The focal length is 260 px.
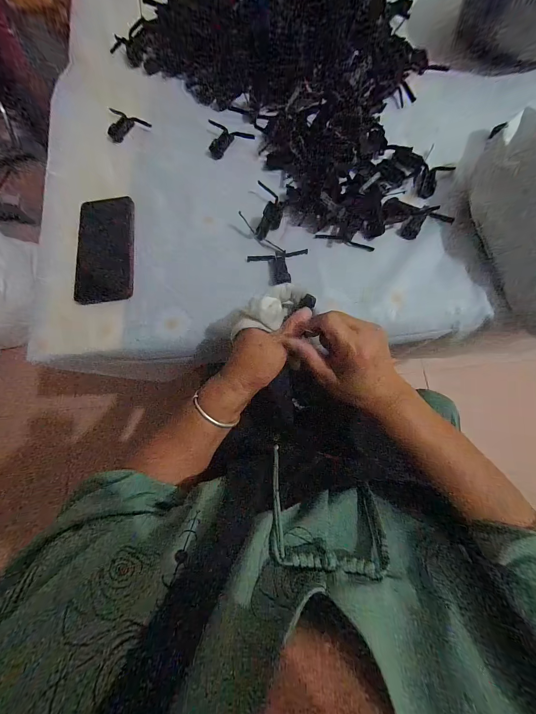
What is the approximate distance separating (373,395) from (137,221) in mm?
405

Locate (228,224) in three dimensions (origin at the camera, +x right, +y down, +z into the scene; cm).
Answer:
(-5.7, -19.3, 38.3)

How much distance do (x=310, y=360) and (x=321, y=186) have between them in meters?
0.282

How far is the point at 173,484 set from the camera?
27.9 cm

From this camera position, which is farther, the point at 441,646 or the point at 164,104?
the point at 164,104

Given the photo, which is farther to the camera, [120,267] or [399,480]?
[120,267]

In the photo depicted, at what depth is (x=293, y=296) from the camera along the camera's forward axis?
0.945 feet

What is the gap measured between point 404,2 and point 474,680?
903mm

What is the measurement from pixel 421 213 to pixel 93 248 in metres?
0.471

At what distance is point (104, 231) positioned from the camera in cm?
38.2

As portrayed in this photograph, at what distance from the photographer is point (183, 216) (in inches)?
15.45

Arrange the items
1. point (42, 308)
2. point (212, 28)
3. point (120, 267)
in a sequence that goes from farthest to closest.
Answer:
point (42, 308)
point (212, 28)
point (120, 267)

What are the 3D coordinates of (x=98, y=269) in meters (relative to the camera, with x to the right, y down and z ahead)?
(-0.237, -0.123, 0.365)

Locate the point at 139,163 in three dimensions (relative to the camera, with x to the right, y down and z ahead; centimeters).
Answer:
(-20.9, -31.5, 42.5)

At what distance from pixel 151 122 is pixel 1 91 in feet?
3.581

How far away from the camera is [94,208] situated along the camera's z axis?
39.1cm

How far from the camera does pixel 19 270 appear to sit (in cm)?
79.0

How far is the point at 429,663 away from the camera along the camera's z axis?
143 mm

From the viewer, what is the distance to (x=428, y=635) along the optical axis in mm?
156

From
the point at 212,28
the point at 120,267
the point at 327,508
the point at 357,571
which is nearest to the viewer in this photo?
the point at 357,571

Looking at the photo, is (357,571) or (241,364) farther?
(241,364)

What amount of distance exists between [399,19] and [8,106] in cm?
134.0

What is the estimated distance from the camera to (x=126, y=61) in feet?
1.529
